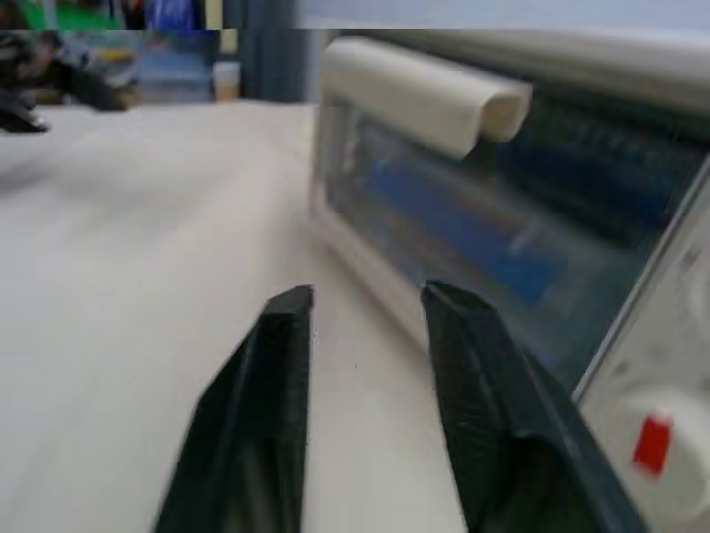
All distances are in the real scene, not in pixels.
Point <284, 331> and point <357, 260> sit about 10.7 in from each other.
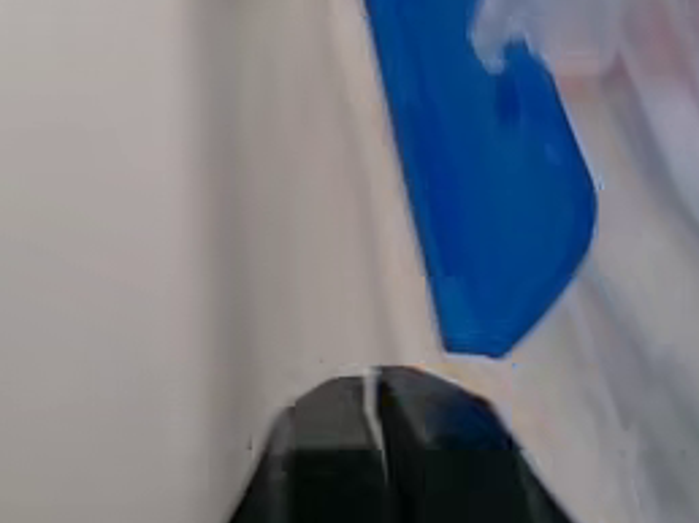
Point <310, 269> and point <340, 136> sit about 1.4 in from each other.
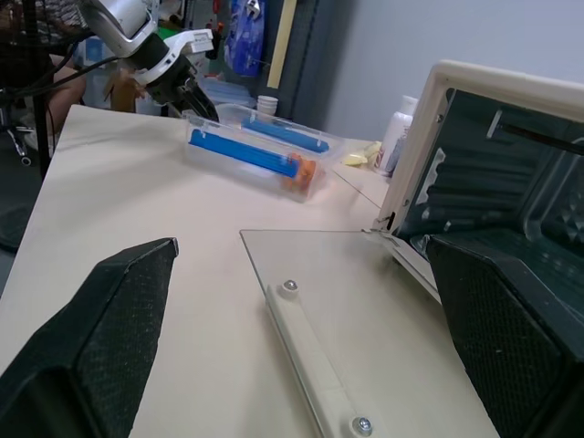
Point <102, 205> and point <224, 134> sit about 6.7 in from each other.
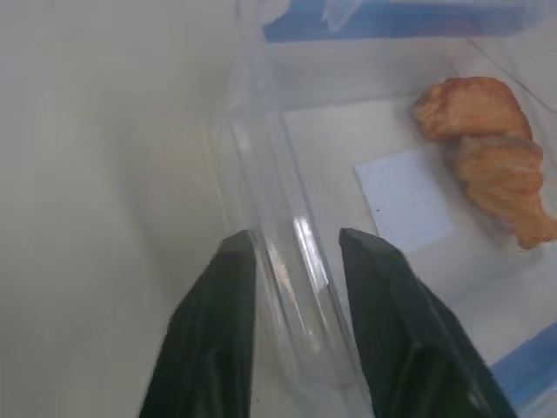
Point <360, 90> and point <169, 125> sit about 3.8 in from each other.
